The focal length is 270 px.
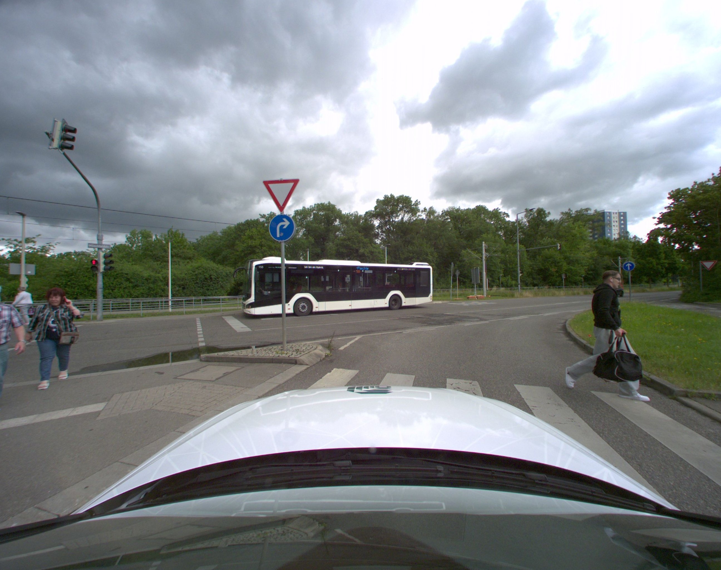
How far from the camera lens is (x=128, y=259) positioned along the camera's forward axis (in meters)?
43.2

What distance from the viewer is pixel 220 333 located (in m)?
9.03

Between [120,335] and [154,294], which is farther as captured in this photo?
[154,294]

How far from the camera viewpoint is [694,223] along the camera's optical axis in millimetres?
30992

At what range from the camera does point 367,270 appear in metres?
16.2

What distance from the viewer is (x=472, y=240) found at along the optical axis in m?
71.2

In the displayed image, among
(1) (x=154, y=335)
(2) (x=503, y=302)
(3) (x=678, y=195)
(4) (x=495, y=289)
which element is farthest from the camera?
(4) (x=495, y=289)

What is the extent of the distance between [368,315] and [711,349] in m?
10.9

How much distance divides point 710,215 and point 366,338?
3645cm

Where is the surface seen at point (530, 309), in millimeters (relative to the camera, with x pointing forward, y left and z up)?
(16199, -9895, -1558)

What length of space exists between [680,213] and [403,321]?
1301 inches

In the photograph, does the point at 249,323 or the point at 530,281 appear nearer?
the point at 249,323

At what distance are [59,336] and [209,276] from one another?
32.0 m

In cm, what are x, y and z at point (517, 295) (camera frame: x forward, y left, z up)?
(3105, -1752, -142)

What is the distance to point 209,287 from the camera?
3296 centimetres

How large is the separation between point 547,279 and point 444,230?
1246 inches

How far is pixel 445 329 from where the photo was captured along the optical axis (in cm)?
921

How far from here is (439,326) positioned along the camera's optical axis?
1000cm

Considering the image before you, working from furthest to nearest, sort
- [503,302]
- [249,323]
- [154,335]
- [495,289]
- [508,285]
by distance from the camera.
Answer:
[508,285], [495,289], [503,302], [249,323], [154,335]

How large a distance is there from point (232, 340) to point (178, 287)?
94.3 feet

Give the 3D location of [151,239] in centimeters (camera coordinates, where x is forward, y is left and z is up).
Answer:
(4782, 3789, 775)

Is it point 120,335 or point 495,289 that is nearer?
point 120,335

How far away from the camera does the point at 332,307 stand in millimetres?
14943
